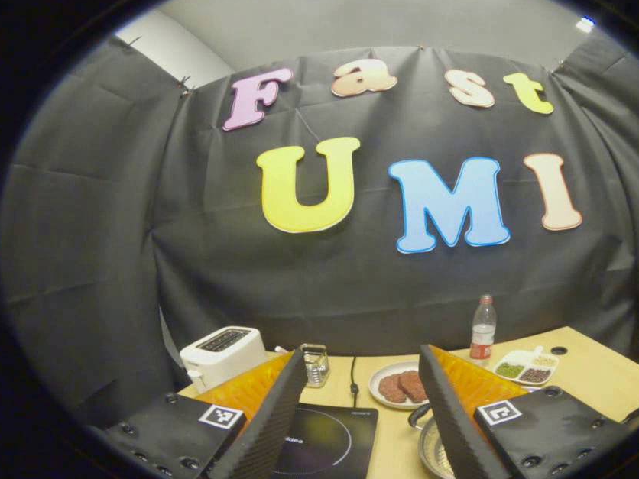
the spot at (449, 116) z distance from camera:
0.665 metres
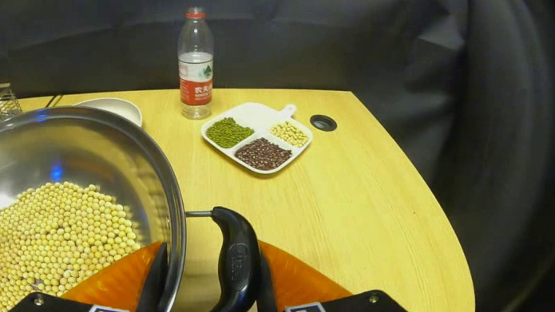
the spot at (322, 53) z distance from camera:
0.554 metres
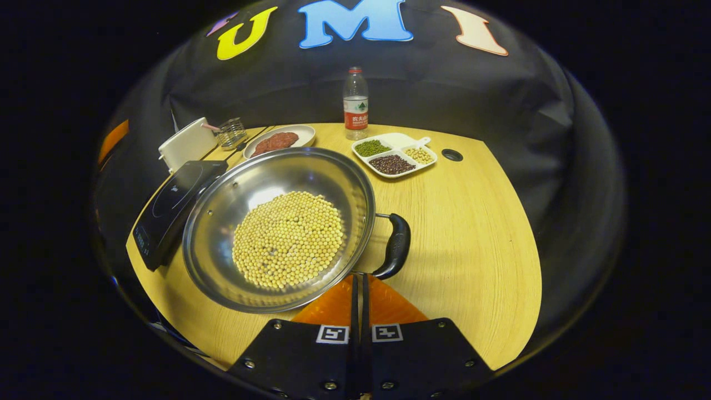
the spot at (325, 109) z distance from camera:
0.510 metres
